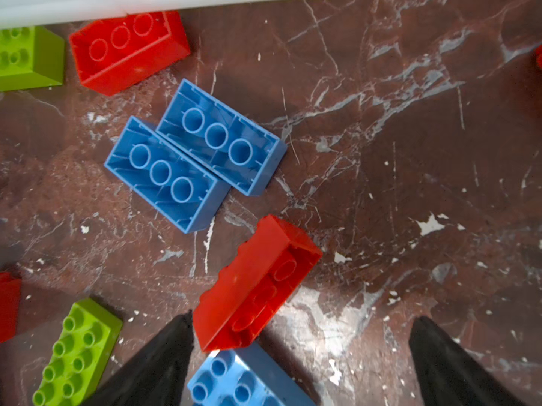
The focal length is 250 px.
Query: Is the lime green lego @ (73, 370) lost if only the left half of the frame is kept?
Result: no
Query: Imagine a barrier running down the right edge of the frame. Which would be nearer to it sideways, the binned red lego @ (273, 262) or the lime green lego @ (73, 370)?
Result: the binned red lego
